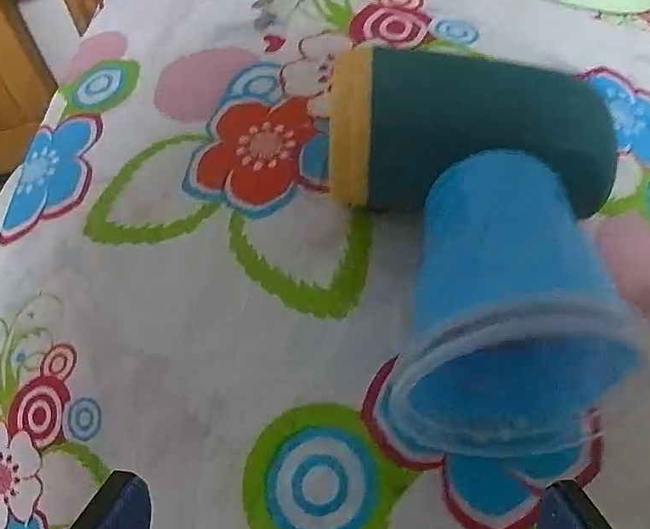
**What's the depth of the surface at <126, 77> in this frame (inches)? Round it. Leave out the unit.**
11

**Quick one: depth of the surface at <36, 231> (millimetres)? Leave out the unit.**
224

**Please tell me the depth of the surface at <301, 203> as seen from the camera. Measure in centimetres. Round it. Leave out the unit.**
22

